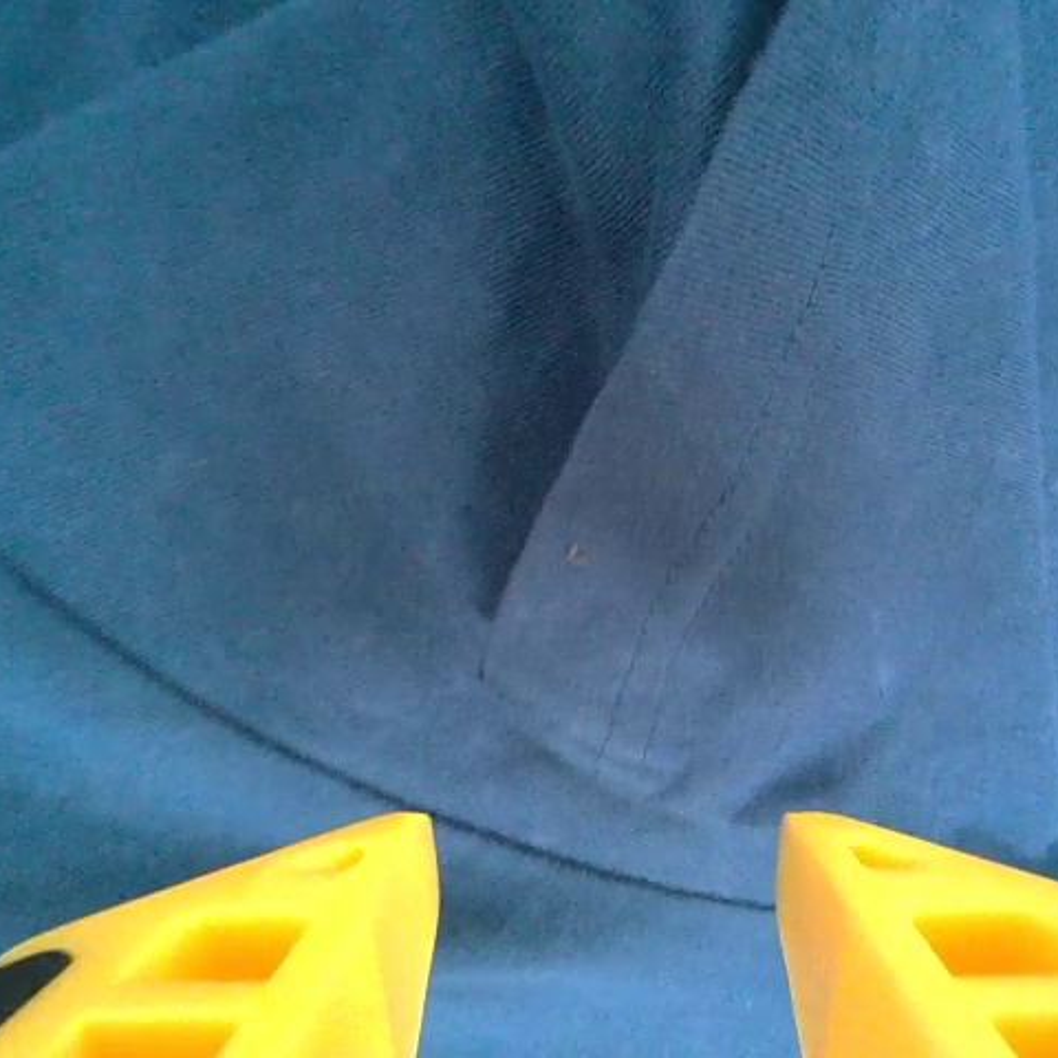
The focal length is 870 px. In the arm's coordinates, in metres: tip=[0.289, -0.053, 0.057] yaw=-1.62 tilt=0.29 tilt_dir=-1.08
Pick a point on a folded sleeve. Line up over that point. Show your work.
Folded sleeve: at (657, 574)
Spot straight below the gripper: (553, 725)
Error right in the image: about 0.015 m
Error up in the image: about 0.022 m
Image right, in the arm's axes = (cos(yaw), sin(yaw)) = (cos(-1.62), sin(-1.62)) = (-0.049, -0.999)
Image up, in the arm's axes = (-sin(yaw), cos(yaw)) = (0.999, -0.049)
Move = error right * image right + error up * image up = 0.015 * (-0.049, -0.999) + 0.022 * (0.999, -0.049) = (0.021, -0.016) m
Goal = tip + move = (0.289, -0.053) + (0.021, -0.016) = (0.310, -0.069) m
Distance to move = sqrt(0.021^2 + (-0.016)^2) = 0.026 m
Lined up already (within 0.02 m)? 0.026 >= 0.02, so no
